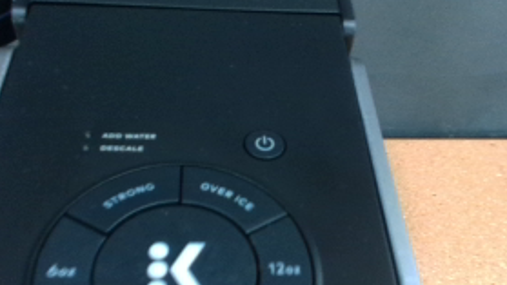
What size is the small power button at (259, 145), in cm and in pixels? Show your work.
Actual size ≈ 1.1 cm
Edges: (246, 145), (284, 145)
Size in pixels = 284 - 246 = 38 px
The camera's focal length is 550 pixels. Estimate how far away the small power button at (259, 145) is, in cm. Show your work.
Distance from the camera = focal length * actual size / size in pixels = 550 * 1.1 / 38 = 15.9 cm
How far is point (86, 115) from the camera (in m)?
0.162
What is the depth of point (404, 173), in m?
0.563
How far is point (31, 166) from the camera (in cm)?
14.9
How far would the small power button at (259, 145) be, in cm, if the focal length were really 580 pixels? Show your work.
Distance from the camera = focal length * actual size / size in pixels = 580 * 1.1 / 38 = 16.8 cm
